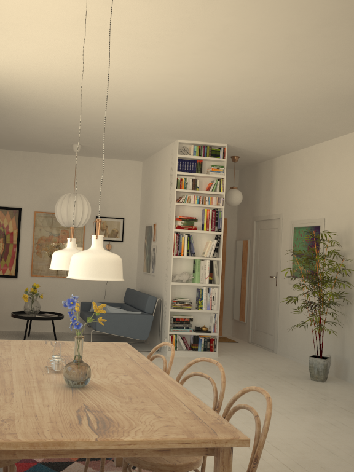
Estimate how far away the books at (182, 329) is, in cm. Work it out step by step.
Endpoints: (169, 329), (193, 330)
Real span ≈ 32.6 cm
Span in the image = √((193 − 169)² + (330 − 329)²) = 24 px
Focal length ≈ 550 px
Depth = focal length × real span / span in the image = 550 × 32.6 / 24 = 747.1 cm
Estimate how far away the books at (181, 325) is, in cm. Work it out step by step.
Endpoints: (169, 325), (192, 325)
Real span ≈ 29.9 cm
Span in the image = 192 − 169 = 23 px
Depth = focal length × real span / span in the image = 550 × 29.9 / 23 = 715.0 cm
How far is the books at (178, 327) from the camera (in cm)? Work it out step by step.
Endpoints: (169, 327), (189, 327)
Real span ≈ 26.5 cm
Span in the image = 189 − 169 = 20 px
Depth = focal length × real span / span in the image = 550 × 26.5 / 20 = 728.8 cm
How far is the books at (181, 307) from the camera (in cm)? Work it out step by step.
Endpoints: (170, 307), (192, 307)
Real span ≈ 28.7 cm
Span in the image = 192 − 170 = 22 px
Depth = focal length × real span / span in the image = 550 × 28.7 / 22 = 717.5 cm
